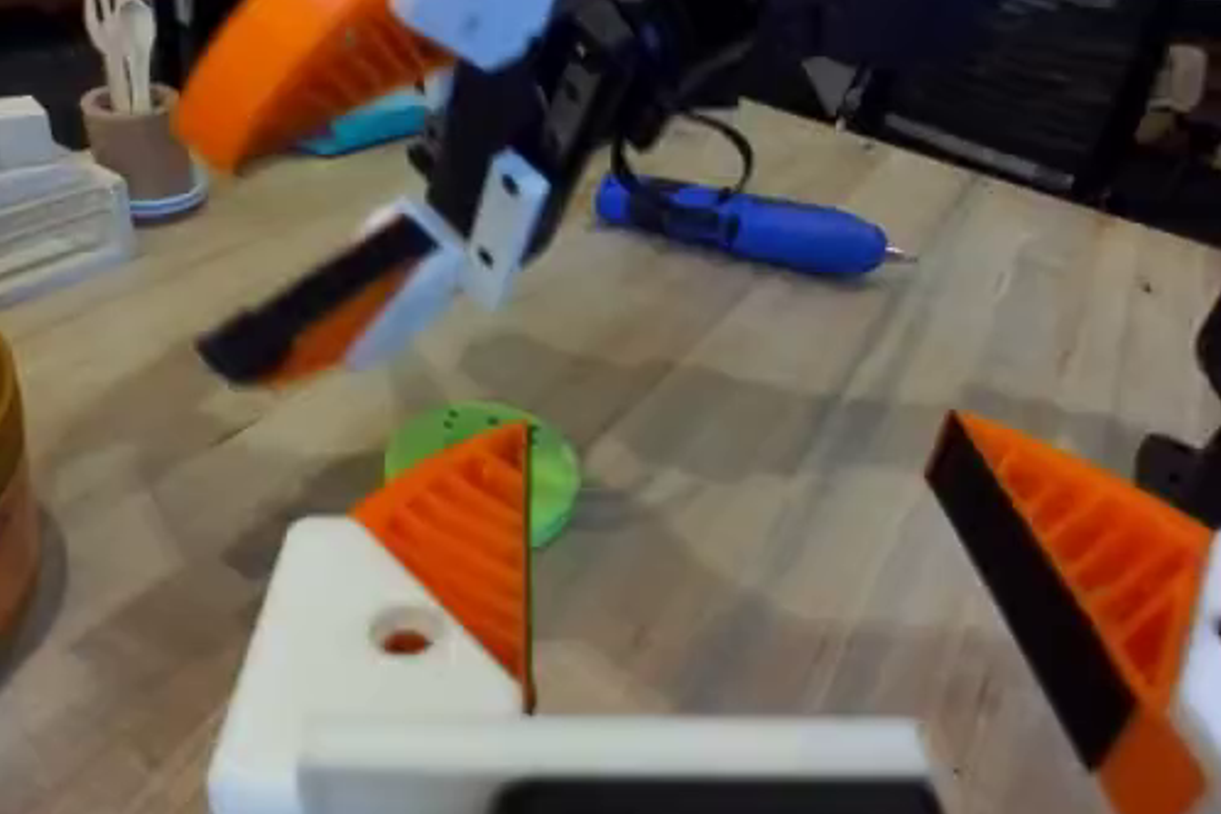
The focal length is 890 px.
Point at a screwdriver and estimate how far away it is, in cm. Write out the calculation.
Location: (744, 224)
Endpoints: (596, 189), (887, 256)
Size in the image = sqrt((887 - 596)^2 + (256 - 189)^2) = 299 px
True size ≈ 20.6 cm
Depth = focal length * true size / size in the image = 890 * 20.6 / 299 = 61.3 cm
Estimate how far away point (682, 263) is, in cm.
62.8
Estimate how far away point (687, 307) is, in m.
0.578
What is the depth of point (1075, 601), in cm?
12.1
